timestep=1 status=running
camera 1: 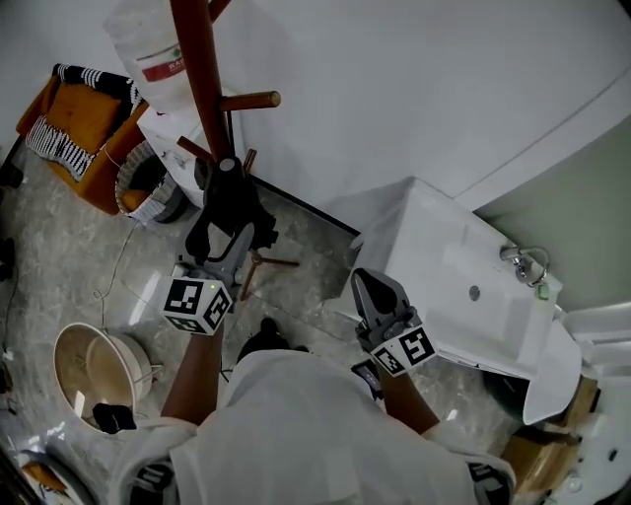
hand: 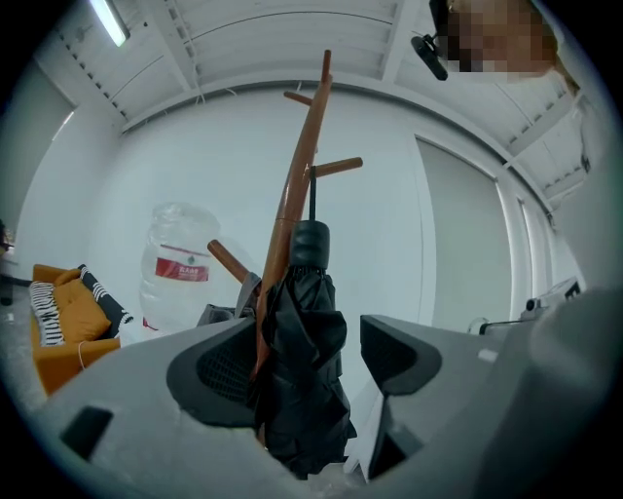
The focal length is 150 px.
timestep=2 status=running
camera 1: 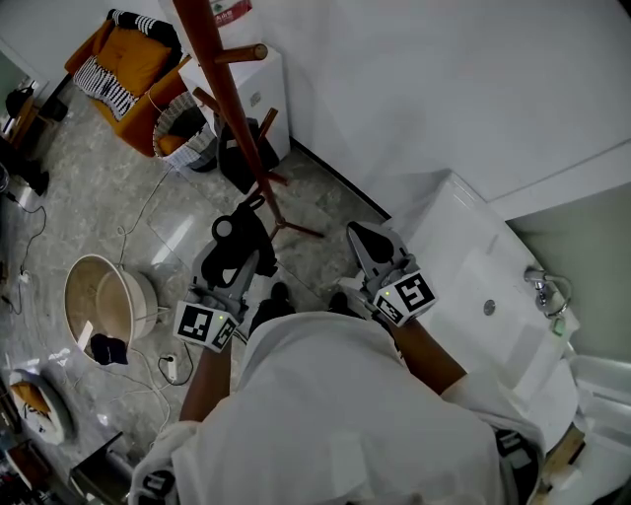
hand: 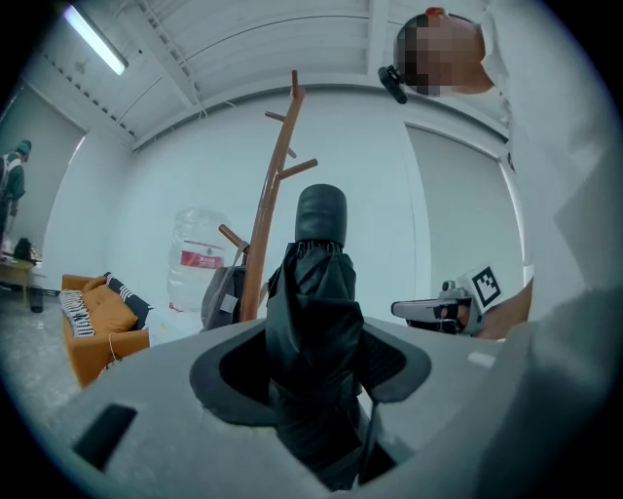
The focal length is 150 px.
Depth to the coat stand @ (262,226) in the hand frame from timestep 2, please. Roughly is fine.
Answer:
I'd say 273 millimeters.
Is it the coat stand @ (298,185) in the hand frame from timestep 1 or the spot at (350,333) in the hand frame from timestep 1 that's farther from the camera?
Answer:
The spot at (350,333) in the hand frame from timestep 1 is further away.
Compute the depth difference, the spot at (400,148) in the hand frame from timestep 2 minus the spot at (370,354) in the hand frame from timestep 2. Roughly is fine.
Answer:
By about 734 millimeters.
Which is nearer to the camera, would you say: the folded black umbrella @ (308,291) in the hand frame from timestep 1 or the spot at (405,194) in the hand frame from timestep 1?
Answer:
The folded black umbrella @ (308,291) in the hand frame from timestep 1 is nearer.
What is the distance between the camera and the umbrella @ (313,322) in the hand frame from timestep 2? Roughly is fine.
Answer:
It's about 88 millimeters away.
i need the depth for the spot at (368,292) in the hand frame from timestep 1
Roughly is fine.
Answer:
600 millimeters from the camera.
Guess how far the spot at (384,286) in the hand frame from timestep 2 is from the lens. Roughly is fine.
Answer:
I'd estimate 651 millimeters.
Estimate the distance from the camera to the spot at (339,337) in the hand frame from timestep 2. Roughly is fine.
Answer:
The spot at (339,337) in the hand frame from timestep 2 sits about 88 millimeters away.
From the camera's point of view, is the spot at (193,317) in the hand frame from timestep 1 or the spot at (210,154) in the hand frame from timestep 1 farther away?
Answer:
Looks like the spot at (210,154) in the hand frame from timestep 1.
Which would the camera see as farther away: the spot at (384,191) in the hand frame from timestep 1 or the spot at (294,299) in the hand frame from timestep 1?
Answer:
That would be the spot at (384,191) in the hand frame from timestep 1.
